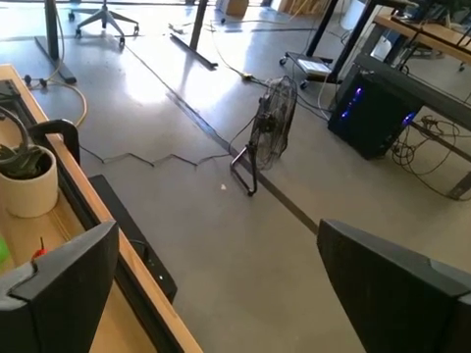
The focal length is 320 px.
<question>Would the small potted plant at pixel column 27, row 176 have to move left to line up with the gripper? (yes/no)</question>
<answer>No.</answer>
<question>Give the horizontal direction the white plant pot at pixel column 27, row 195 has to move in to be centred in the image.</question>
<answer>Right.</answer>
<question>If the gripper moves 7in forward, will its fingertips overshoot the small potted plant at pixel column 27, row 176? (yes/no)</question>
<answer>No.</answer>
